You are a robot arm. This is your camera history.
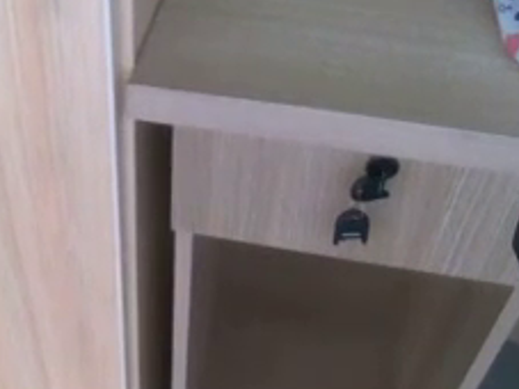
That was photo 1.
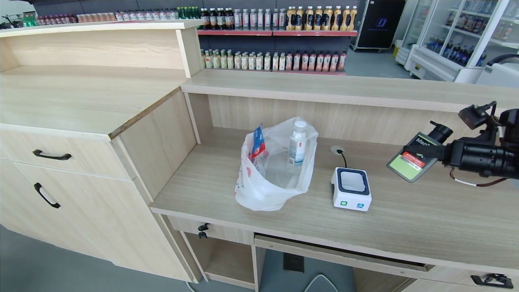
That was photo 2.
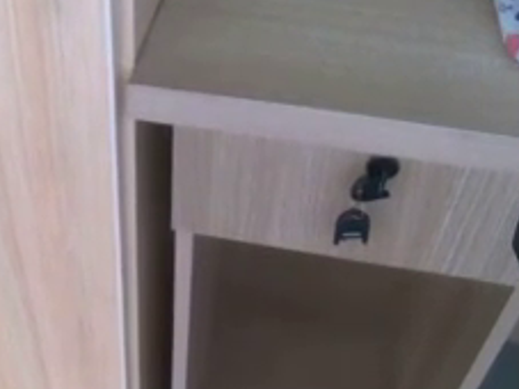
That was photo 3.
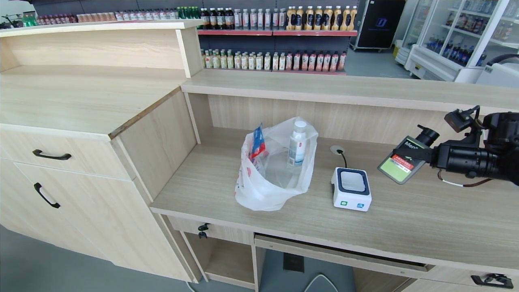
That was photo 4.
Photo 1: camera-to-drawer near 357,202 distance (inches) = 21.6
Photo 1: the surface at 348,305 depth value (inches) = 42.7
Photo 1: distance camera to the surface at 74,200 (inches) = 22.0
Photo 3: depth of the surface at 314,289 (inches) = 43.2
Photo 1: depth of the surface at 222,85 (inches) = 19.5
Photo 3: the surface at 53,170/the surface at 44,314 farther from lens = surface at 44,314
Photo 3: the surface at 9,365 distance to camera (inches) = 28.3
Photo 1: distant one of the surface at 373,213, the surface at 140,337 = surface at 140,337
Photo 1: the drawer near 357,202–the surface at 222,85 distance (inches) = 5.2
